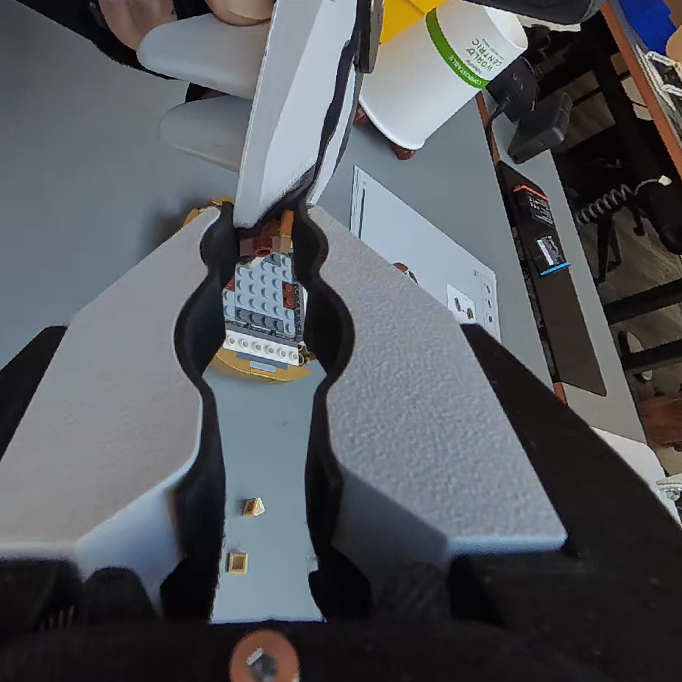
**distance from camera to the surface at (102, 183)?**
around 10.7 in

**distance from camera to the surface at (619, 287)?**
around 123.3 in

**distance from camera to the surface at (0, 20)?**
around 10.0 in

